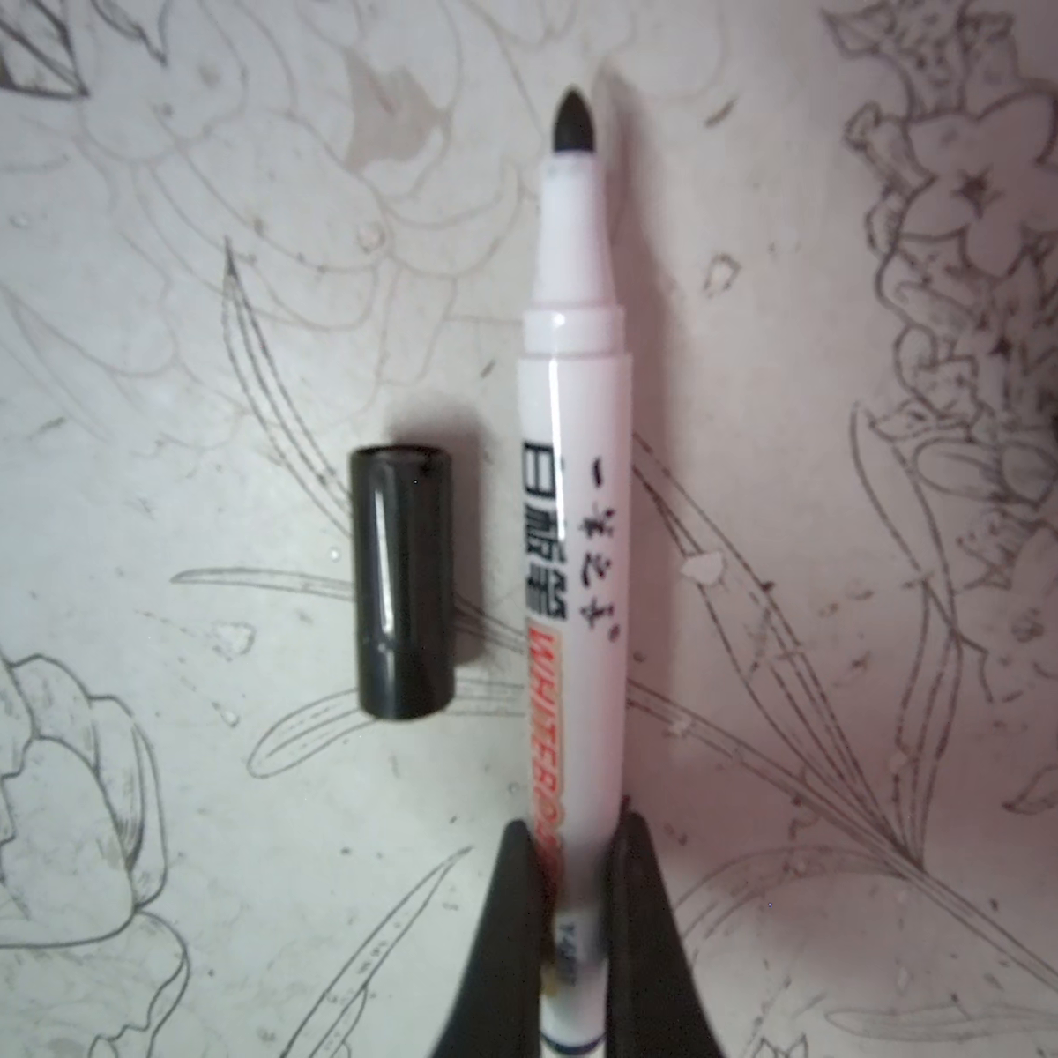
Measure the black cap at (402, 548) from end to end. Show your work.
True size ≈ 3.5 cm
Edge pixels: (399, 444), (408, 720)
Size in the image = sqrt((408 - 399)^2 + (720 - 444)^2) = 276 px
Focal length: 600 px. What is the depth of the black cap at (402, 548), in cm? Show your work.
Distance from the camera = focal length * true size / size in the image = 600 * 3.5 / 276 = 7.6 cm
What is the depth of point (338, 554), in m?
0.09
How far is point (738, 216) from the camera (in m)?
0.07
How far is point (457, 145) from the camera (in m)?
0.07
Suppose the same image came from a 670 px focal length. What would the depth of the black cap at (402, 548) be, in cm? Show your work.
Distance from the camera = focal length * true size / size in the image = 670 * 3.5 / 276 = 8.5 cm
